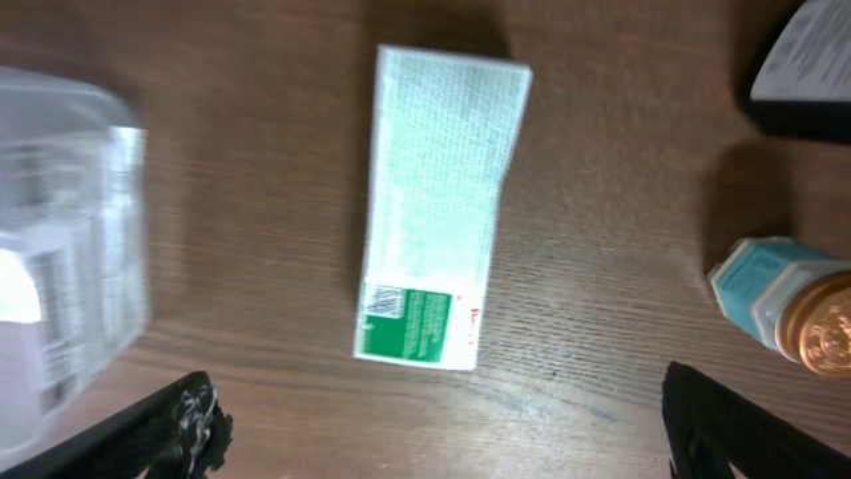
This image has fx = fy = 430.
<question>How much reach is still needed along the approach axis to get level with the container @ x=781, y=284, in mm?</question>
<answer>72 millimetres forward.</answer>
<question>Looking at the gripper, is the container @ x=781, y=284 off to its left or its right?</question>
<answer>I'm going with right.</answer>
